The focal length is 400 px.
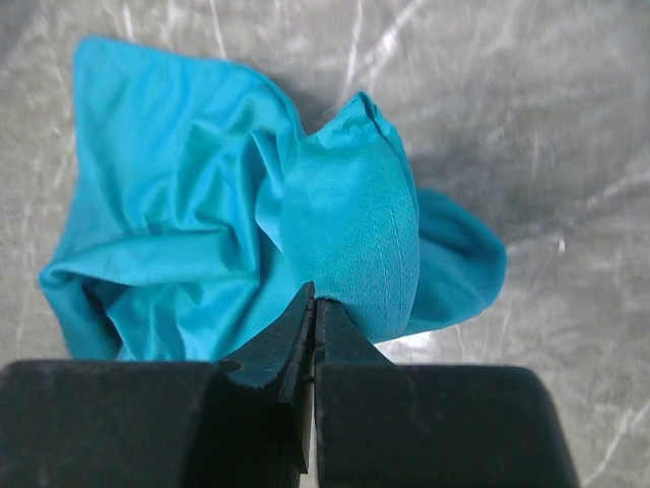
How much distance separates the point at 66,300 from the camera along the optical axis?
0.38 meters

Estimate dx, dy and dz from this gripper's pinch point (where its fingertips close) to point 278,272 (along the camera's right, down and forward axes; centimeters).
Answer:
(-4.1, 0.8, 19.1)

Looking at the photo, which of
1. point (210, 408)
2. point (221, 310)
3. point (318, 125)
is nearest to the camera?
point (210, 408)

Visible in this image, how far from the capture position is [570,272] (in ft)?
0.83

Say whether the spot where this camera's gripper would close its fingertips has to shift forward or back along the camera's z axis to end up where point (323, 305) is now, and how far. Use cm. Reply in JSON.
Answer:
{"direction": "back", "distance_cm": 3.1}

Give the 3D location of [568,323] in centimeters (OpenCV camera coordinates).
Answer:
(15.2, 5.3, 25.7)

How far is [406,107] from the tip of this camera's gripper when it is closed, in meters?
0.19

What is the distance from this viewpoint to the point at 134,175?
0.41 metres

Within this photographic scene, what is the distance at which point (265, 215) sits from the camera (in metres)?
0.32

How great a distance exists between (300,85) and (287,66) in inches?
0.80

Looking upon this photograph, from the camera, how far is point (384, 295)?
13.4 cm

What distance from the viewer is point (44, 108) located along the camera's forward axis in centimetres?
47.5

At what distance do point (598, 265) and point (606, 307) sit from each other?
0.03m

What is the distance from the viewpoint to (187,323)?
384 millimetres

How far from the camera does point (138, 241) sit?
1.151 feet

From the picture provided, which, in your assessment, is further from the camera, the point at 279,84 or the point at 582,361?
the point at 279,84

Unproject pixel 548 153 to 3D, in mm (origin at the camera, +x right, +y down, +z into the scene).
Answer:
(138, -57, 253)

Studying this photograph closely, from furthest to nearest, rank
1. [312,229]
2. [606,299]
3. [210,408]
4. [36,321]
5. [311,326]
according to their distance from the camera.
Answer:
[36,321] → [606,299] → [312,229] → [311,326] → [210,408]

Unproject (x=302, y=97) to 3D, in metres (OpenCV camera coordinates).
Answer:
(-0.025, -0.118, 0.324)

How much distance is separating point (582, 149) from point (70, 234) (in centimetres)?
48.9

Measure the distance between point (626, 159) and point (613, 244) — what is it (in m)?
0.05

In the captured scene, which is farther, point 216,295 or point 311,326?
point 216,295

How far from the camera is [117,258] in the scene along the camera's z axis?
0.34 metres

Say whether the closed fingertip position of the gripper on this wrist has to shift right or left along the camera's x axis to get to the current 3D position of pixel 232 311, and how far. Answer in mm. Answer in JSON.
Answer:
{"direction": "left", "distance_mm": 84}

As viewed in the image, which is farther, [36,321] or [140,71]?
[36,321]

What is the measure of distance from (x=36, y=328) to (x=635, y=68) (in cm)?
68.1

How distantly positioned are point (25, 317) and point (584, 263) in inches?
25.56
